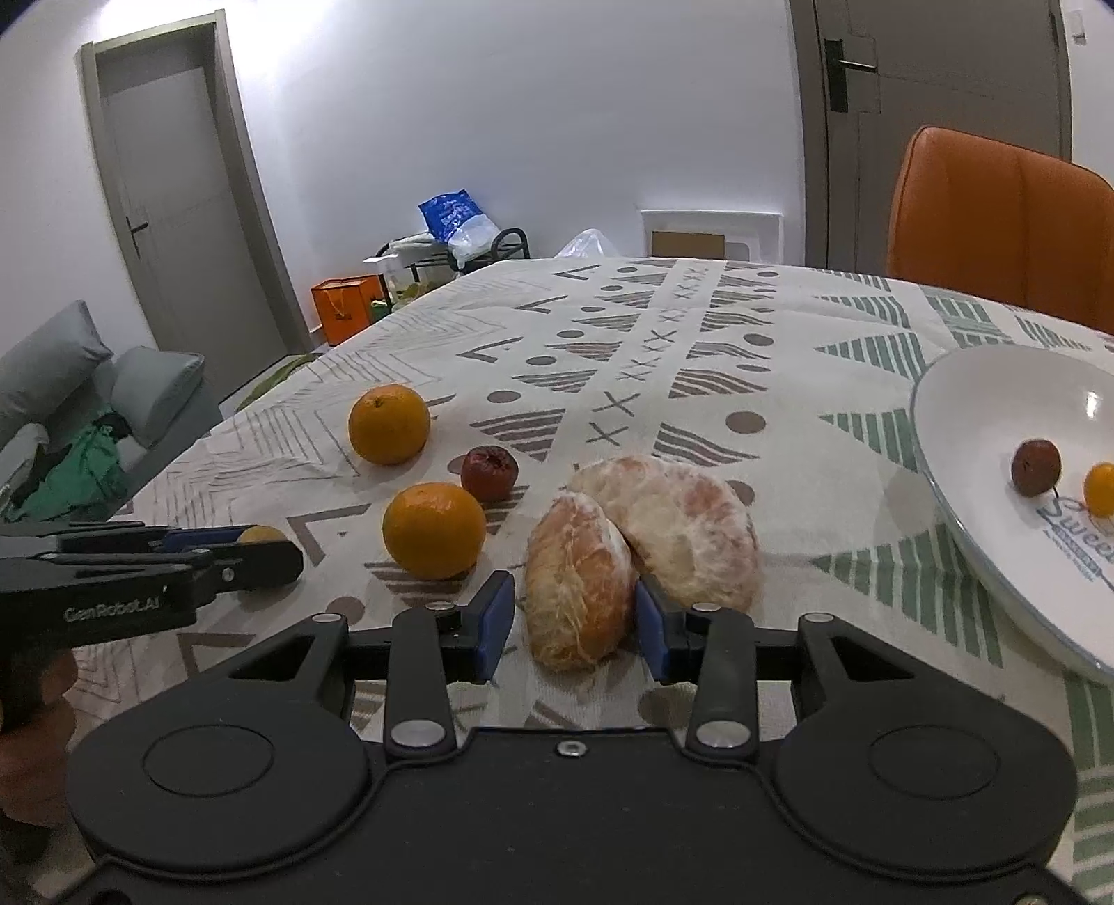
Of the two objects, the pale peeled segment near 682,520 and the small red fruit near 489,469, the one with the shorter real length is the small red fruit.
In this picture, the small red fruit near 489,469 is positioned, with respect to the pale peeled segment, to the left.
If the robot picked up the white plate near 957,397, it would carry it to the pale peeled segment by moving it to the left in the frame.
